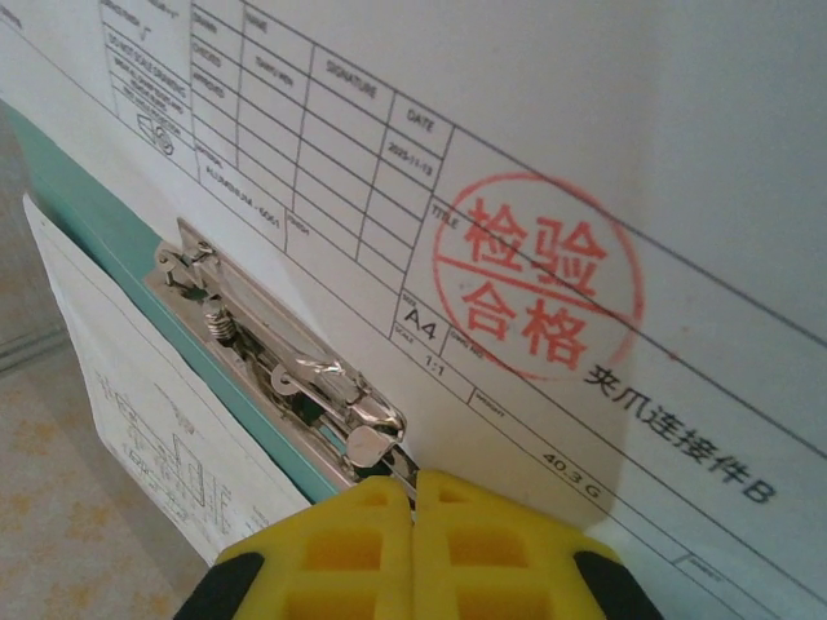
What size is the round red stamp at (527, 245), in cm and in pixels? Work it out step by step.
Physical size ≈ 2.6 cm
Edges: (505, 173), (569, 377)
Size in pixels = √((569 - 505)² + (377 - 173)²) = 214 px
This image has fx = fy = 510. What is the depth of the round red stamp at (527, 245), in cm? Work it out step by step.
Depth = focal length × physical size / size in pixels = 510 × 2.6 / 214 = 6.2 cm
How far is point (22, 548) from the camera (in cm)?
62.5
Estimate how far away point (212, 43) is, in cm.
7.7
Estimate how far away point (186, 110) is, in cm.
9.0
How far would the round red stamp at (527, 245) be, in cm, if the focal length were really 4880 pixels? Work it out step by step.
Depth = focal length × physical size / size in pixels = 4880 × 2.6 / 214 = 59.3 cm
